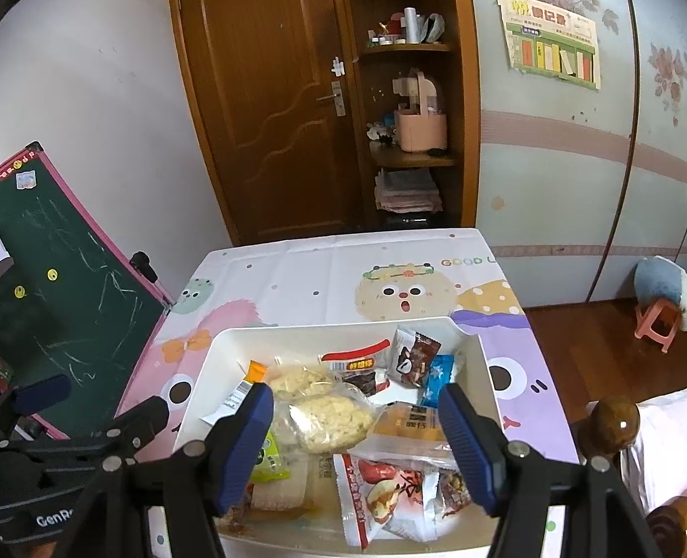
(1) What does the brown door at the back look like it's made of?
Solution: It looks like it's made of wood.
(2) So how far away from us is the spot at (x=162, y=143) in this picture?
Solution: ~116.2 cm
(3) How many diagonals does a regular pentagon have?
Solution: A regular pentagon has five diagonals.
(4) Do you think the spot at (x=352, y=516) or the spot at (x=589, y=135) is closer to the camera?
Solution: the spot at (x=352, y=516)
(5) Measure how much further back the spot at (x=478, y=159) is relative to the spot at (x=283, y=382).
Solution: ~54.4 cm
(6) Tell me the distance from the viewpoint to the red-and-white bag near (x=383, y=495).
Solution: ~20.6 cm
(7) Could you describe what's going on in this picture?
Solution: A black gripper reaches over a white bin of packaged snacks on a table with a cartoon-covered cloth. Behind it are a brown door, open corner shelves and pale wardrobe doors. A green chalkboard stands on the left, and a small pink stool sits on the floor to the right.
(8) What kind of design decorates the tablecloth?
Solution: It has colorful cartoon characters with big round eyes on a white background.
